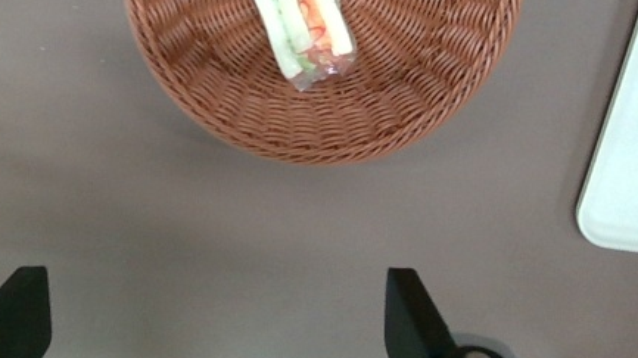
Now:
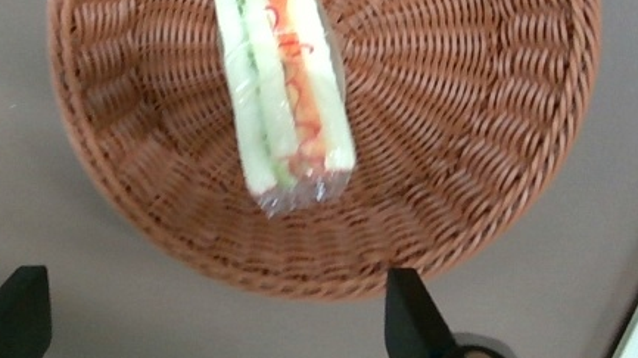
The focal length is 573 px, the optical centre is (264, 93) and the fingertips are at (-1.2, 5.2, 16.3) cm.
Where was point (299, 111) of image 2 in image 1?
[310, 20]
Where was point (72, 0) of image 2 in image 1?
out of view
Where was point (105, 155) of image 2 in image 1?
[179, 80]
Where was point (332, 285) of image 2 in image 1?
[357, 148]
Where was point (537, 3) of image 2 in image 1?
out of view
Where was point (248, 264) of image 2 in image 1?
[294, 144]
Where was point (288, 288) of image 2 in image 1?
[325, 156]
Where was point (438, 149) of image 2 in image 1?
[424, 39]
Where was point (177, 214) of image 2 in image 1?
[237, 116]
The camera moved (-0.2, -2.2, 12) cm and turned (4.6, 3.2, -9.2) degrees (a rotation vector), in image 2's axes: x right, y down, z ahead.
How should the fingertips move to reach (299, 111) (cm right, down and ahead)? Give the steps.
In image 1: (310, 20)
Lens distortion: small
With the camera's turn undone = (310, 20) rotated by (-4.6, -3.2, 9.2) degrees = (285, 72)
Parallax in y = 72 - 111 = -39 px
Pixels from centre = 72 - 93 = -21 px
Depth = (focal length * move down - pixels from centre * move ahead) / parallax = (573 * (-2.2) - (-21) * 12) / (-39) = (-1260.6 - (-252)) / (-39) = -1008.6 / (-39) = 25.9 cm
Right of the camera = (x - centre x) * depth / focal length = (299 - 264) * 25.9 / 573 = 1.6 cm
Down from the camera = (y - centre y) * depth / focal length = (111 - 93) * 25.9 / 573 = 0.8 cm
From the fingertips = (right, down, depth) - fingertips = (1.6, 0.8, 25.9) - (-1.2, 5.2, 16.3) = (2.8, -4.4, 9.6) cm
Is that point where the fingertips would close? no
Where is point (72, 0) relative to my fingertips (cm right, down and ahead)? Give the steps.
In image 1: out of view, so can't triangulate
Estimated depth ~ 30.3 cm
Right of the camera = (x - centre x) * depth / focal length = (72 - 264) * 30.3 / 573 = -10.2 cm
Down from the camera = (y - centre y) * depth / focal length = (0 - 93) * 30.3 / 573 = -4.9 cm
From the fingertips = (right, down, depth) - fingertips = (-10.2, -4.9, 30.3) - (-1.2, 5.2, 16.3) = (-9.0, -10.1, 14.0) cm
Is that point where the fingertips would close? no
